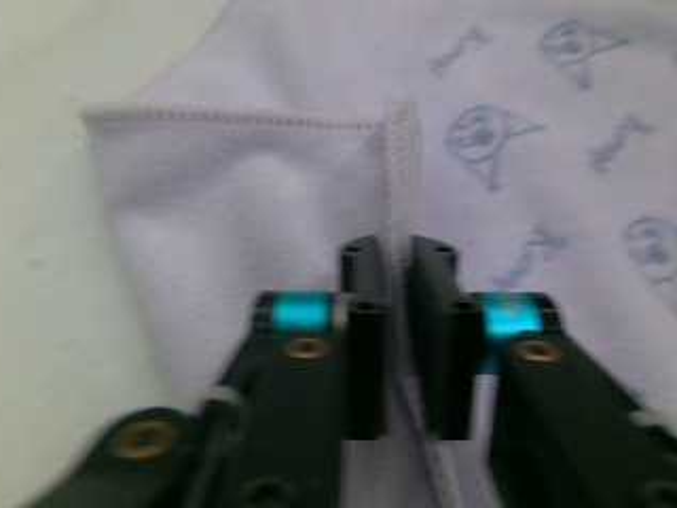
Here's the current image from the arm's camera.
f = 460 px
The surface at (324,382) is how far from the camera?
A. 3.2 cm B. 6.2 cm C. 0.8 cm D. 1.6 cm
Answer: B. 6.2 cm
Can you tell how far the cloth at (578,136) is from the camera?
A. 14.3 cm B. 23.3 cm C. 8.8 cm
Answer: A. 14.3 cm
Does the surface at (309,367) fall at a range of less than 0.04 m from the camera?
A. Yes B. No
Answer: B. No
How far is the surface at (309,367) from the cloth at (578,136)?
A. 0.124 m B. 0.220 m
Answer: A. 0.124 m
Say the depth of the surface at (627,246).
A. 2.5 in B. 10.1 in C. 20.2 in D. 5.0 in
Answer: D. 5.0 in
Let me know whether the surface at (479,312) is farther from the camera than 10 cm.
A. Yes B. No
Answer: B. No
